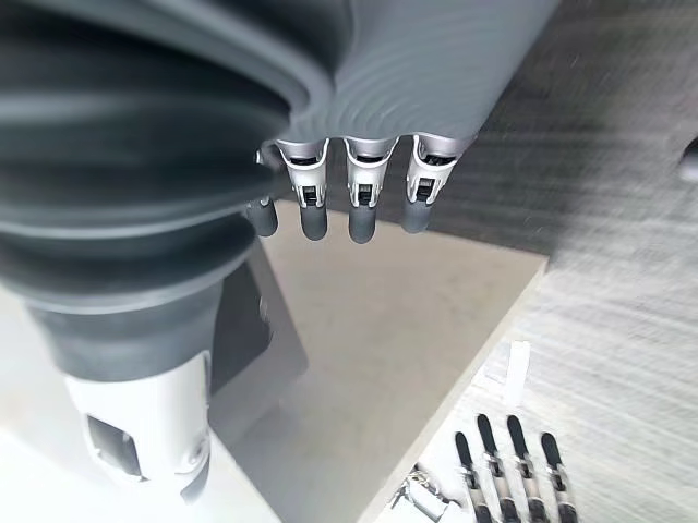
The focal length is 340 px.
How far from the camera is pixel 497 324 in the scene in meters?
0.571

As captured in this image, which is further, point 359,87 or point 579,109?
point 579,109

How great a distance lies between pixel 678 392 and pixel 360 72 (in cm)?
91.5

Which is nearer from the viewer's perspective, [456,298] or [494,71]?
[494,71]

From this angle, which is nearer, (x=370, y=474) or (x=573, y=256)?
(x=370, y=474)

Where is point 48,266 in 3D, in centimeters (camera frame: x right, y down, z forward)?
(-4.0, -0.2, 4.9)

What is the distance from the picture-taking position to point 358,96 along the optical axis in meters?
0.081

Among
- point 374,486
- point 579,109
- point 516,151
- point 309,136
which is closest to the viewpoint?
point 309,136

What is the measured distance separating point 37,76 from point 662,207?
0.713 metres

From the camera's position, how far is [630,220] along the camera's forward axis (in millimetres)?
550

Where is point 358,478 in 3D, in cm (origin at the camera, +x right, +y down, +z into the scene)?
(3.2, 24.4, 42.2)

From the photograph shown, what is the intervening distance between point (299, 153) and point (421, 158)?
0.050m

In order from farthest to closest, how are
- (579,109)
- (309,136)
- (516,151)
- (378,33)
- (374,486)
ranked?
(516,151) → (579,109) → (374,486) → (309,136) → (378,33)

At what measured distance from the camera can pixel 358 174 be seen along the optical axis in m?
0.159

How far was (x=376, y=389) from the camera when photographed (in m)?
0.516

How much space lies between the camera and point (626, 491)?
0.882 m

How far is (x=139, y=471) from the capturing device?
7.4cm

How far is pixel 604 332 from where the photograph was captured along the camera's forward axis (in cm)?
69.2

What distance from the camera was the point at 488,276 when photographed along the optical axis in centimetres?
66.8

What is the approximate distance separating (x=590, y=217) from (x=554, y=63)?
10.03 inches

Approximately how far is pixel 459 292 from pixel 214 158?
0.647m

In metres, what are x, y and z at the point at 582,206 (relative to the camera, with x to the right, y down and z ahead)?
(0.427, -0.124, 0.586)

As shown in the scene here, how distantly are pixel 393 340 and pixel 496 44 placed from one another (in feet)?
1.769
